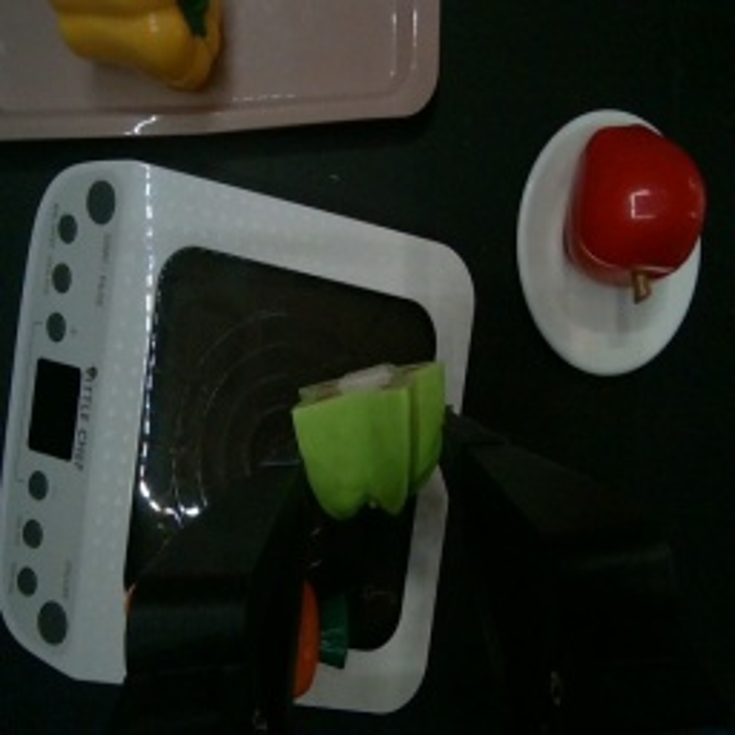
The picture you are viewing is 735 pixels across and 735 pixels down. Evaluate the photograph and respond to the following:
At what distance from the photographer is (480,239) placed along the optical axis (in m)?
0.218

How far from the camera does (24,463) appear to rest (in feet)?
0.589

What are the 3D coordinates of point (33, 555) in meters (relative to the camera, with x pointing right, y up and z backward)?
(-0.136, -0.056, -0.180)

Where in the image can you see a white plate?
(549,254)

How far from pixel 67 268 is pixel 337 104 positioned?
0.125 m

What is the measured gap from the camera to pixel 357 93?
21.1cm

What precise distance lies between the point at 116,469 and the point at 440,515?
0.447ft

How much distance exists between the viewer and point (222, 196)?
0.180 metres

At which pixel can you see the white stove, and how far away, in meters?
(116, 345), 0.180 meters

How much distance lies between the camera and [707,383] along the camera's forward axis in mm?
235

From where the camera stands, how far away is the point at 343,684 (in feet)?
0.639

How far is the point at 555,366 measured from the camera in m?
0.223

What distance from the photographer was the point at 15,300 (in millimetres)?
198

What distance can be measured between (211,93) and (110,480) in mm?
134

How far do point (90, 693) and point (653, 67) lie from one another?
351 mm

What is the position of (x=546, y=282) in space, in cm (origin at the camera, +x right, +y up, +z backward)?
(8.5, 3.2, -21.5)
